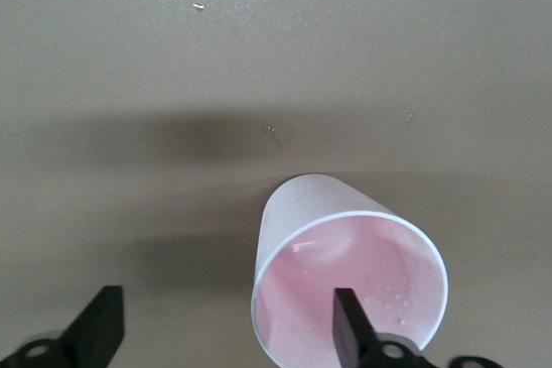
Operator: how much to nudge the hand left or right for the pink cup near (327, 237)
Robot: right: 53 mm
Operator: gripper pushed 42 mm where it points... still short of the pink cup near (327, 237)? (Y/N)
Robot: Y
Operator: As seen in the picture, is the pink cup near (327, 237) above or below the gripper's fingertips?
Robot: above
